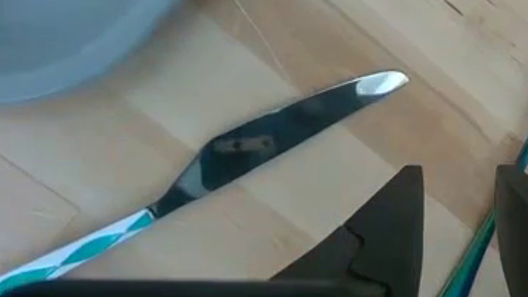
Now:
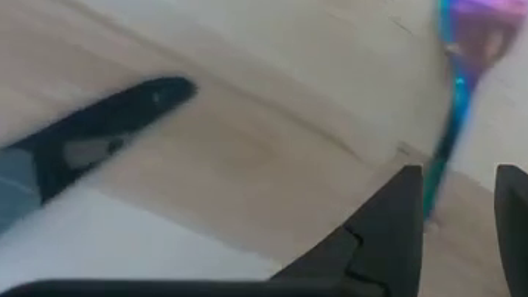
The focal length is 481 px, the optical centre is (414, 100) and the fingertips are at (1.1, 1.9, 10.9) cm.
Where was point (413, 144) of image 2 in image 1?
[515, 135]
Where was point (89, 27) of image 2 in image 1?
[364, 41]
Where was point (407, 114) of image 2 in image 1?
[514, 115]
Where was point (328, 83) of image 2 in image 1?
[474, 89]
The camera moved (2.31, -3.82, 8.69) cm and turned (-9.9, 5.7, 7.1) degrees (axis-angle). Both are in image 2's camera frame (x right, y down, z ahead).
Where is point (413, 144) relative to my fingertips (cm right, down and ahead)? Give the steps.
In image 1: (515, 135)
Lens distortion: small
Without the rotation = (515, 135) rotated by (9.9, -5.7, -7.1) degrees = (465, 42)
Shift in y = 42 - 144 = -102 px
Pixels from centre = 42 - 100 = -58 px
Depth = (focal length · move down - pixels from centre · move ahead) / shift = (481 · (-3.82) - (-58) · 8.69) / (-102) = (-1837.42 - (-504.02)) / (-102) = -1333.4 / (-102) = 13.1 cm
Right of the camera = (x - centre x) · depth / focal length = (413 - 414) · 13.1 / 481 = 0.0 cm
Down from the camera = (y - centre y) · depth / focal length = (144 - 100) · 13.1 / 481 = 1.2 cm
Offset = (right, down, depth) - fingertips = (0.0, 1.2, 13.1) - (1.1, 1.9, 10.9) = (-1.1, -0.7, 2.2) cm
Would closing now pinch that exact spot? no
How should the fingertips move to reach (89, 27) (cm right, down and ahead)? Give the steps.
In image 1: (364, 41)
Lens distortion: small
Without the rotation = (364, 41) rotated by (9.9, -5.7, -7.1) degrees = (300, -37)
Shift in x = 300 - 89 = 211 px
Pixels from centre = 300 - 414 = -114 px
Depth = (focal length · move right - pixels from centre · move ahead) / shift = (481 · 2.31 - (-114) · 8.69) / 211 = (1111.11 - (-990.66)) / 211 = 2101.77 / 211 = 10.0 cm
Right of the camera = (x - centre x) · depth / focal length = (89 - 414) · 10.0 / 481 = -6.8 cm
Down from the camera = (y - centre y) · depth / focal length = (27 - 100) · 10.0 / 481 = -1.5 cm
Offset = (right, down, depth) - fingertips = (-6.8, -1.5, 10.0) - (1.1, 1.9, 10.9) = (-7.9, -3.4, -0.9) cm
Would closing now pinch that exact spot? no
